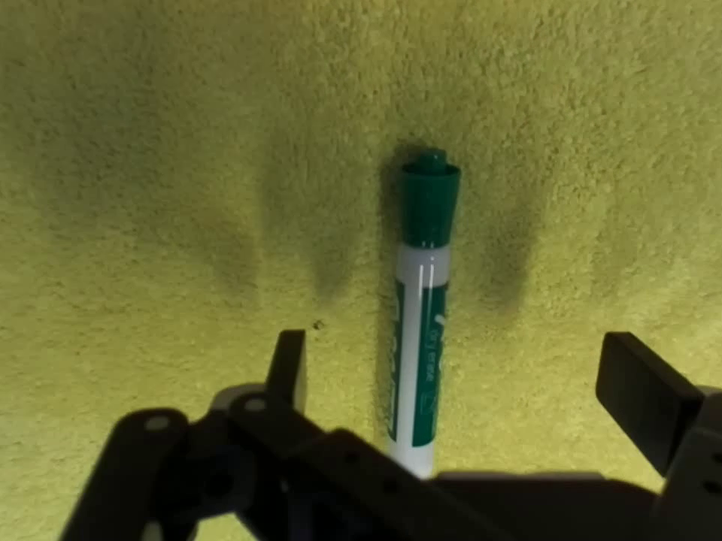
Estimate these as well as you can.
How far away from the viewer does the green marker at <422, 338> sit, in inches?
~7.1 in
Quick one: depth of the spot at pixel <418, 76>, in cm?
~16.0 cm
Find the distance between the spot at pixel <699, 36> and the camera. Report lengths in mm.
~161 mm
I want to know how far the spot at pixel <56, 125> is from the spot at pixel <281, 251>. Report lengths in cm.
~7.6 cm
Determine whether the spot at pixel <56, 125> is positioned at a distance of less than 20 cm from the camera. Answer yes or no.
Yes
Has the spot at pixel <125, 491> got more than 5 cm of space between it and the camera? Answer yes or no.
Yes
